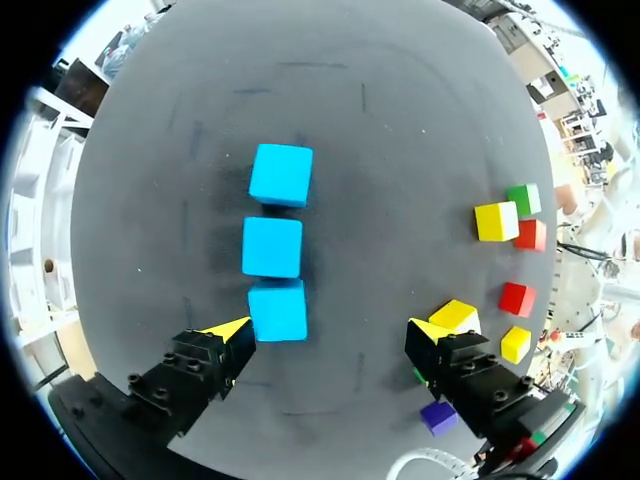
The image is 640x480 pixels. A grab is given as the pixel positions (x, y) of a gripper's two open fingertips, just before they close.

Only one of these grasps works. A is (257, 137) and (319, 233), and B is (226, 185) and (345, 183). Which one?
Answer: B

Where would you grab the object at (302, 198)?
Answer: [[243, 180], [325, 185]]

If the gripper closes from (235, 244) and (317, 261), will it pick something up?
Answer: Yes

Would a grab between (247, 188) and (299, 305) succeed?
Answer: No

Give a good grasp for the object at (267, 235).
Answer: [[236, 244], [319, 247]]

